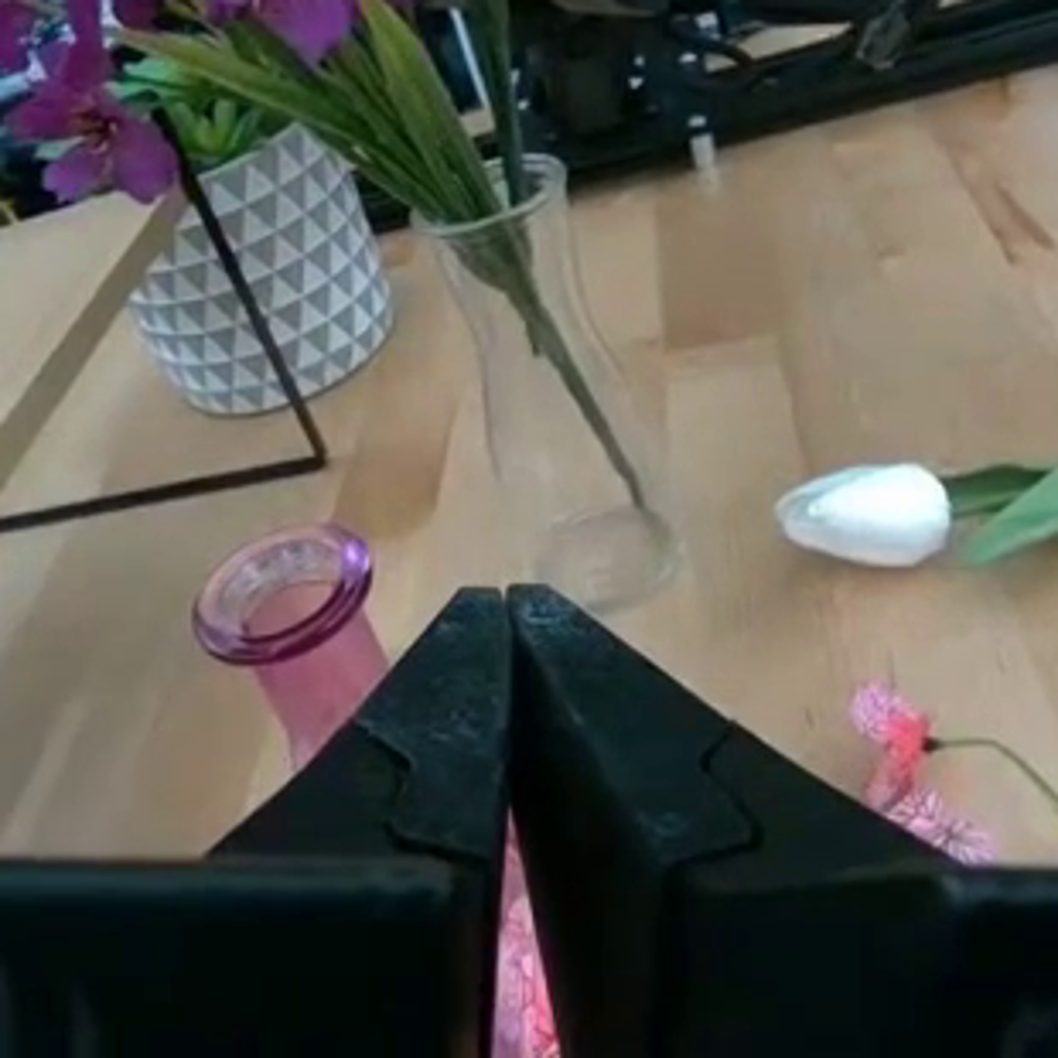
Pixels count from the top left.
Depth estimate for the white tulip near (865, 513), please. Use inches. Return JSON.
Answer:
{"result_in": 13.0}
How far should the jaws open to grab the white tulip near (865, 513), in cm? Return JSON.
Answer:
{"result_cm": 2.8}
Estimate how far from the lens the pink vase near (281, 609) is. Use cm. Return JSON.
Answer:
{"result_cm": 20.0}
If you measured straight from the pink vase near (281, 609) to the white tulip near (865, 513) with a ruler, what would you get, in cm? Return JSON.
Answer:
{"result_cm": 21.0}
